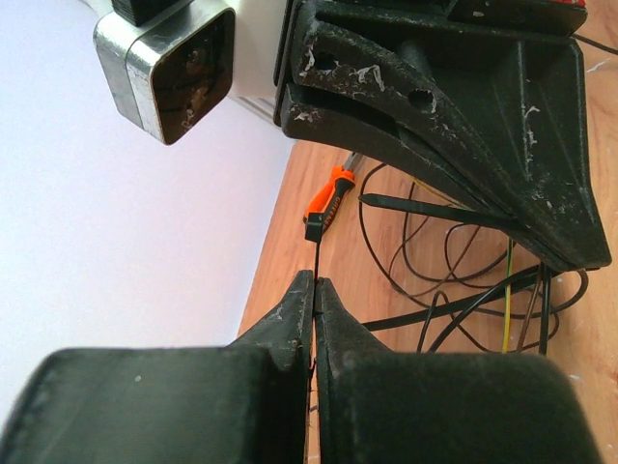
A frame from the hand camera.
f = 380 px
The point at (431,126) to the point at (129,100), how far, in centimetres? approximately 10.0cm
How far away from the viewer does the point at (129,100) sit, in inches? approximately 4.9in
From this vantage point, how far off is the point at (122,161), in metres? approximately 0.604m
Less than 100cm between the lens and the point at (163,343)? yes
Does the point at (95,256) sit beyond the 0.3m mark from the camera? yes
